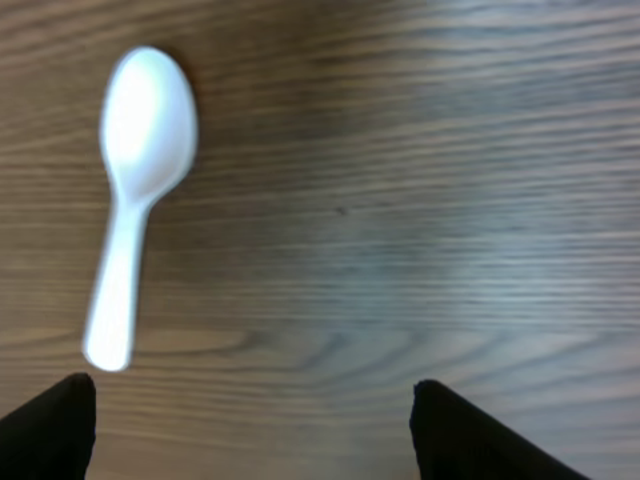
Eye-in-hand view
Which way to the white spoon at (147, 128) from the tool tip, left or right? Left.
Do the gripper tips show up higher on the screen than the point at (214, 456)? Yes.
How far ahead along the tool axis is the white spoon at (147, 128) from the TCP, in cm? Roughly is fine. 8 cm.
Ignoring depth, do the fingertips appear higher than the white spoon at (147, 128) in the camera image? No.
